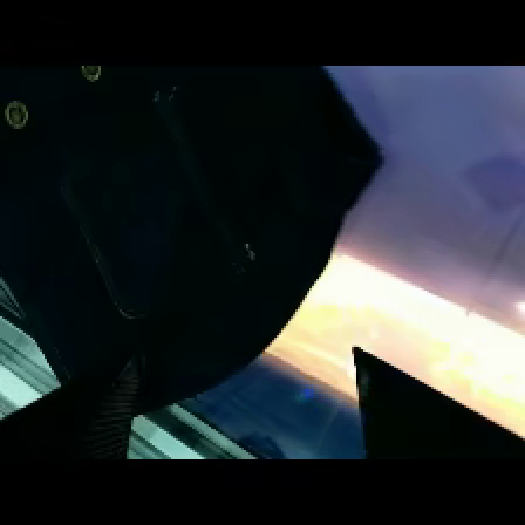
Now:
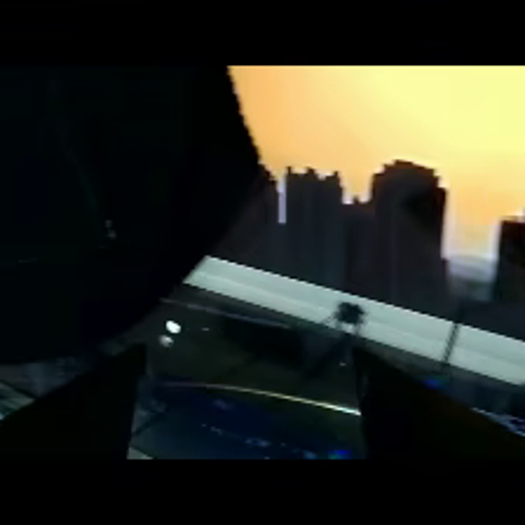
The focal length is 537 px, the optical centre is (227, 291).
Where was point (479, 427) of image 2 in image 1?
on the gripper
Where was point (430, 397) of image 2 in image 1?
on the gripper
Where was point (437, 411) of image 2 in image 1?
on the gripper
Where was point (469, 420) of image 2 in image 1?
on the gripper
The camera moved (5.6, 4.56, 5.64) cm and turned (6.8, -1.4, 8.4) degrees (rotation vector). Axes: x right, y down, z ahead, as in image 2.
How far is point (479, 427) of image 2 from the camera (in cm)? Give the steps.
Match in image 1: it moves with the camera, so can't triangulate
Estimated depth: about 11.3 cm
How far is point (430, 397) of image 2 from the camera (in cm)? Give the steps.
Match in image 1: it moves with the camera, so can't triangulate
Estimated depth: about 12.8 cm
